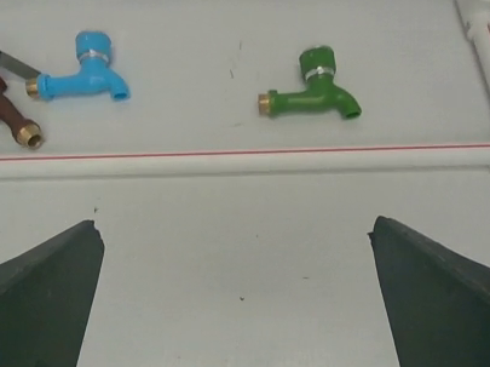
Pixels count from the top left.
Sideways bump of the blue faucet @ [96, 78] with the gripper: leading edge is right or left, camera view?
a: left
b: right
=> a
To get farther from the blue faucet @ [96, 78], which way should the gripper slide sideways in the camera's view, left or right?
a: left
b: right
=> b
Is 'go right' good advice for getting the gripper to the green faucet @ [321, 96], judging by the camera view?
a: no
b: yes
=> b
